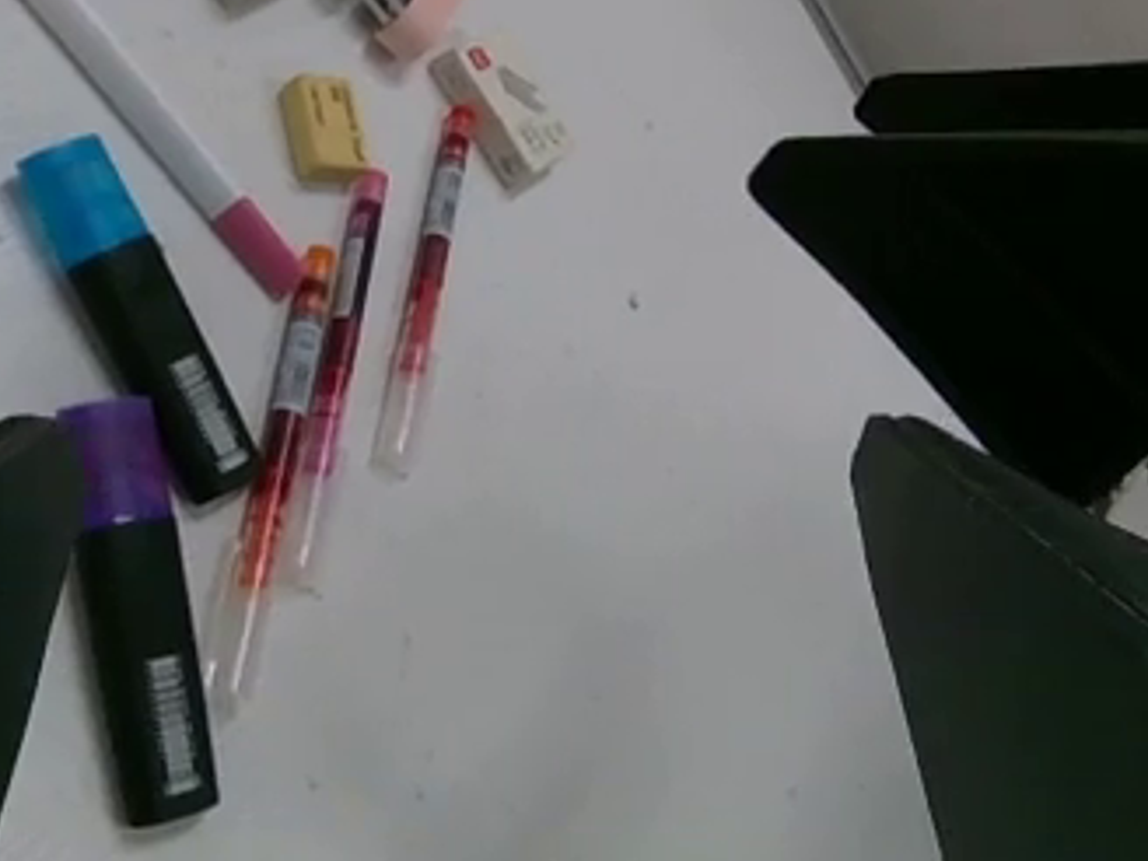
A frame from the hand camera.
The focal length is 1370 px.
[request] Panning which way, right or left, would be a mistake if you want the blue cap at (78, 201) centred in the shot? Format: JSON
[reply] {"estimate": "right"}
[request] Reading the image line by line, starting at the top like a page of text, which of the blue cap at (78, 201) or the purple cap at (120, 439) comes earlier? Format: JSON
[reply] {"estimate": "the blue cap"}
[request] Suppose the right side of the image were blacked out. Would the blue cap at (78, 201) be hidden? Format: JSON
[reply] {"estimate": "no"}
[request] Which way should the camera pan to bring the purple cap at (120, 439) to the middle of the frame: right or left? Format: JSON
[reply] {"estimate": "left"}
